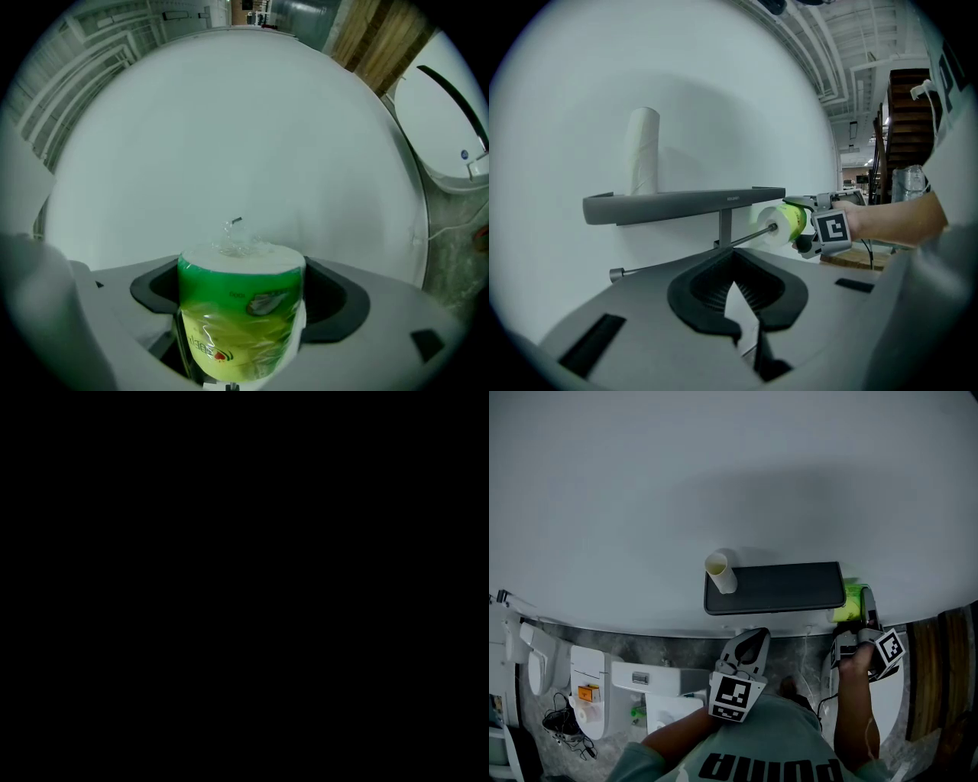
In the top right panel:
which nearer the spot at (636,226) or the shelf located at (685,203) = shelf located at (685,203)
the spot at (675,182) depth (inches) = 7.1
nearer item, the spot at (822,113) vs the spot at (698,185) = spot at (698,185)
